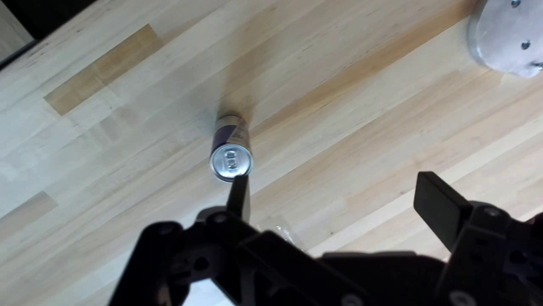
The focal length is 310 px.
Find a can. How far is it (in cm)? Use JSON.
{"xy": [233, 146], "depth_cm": 36.3}
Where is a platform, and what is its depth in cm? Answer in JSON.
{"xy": [509, 35], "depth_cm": 47.5}
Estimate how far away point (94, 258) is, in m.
0.552
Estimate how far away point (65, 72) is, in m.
0.432
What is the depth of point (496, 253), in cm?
8.4
